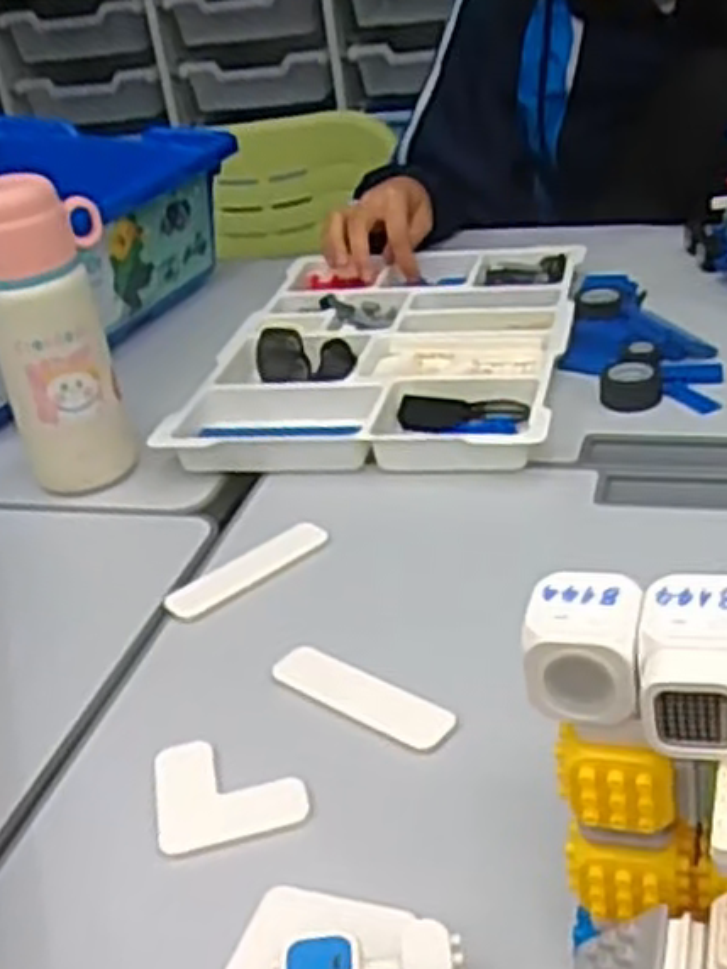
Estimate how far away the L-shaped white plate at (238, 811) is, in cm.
54.3
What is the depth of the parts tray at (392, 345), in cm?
92.4
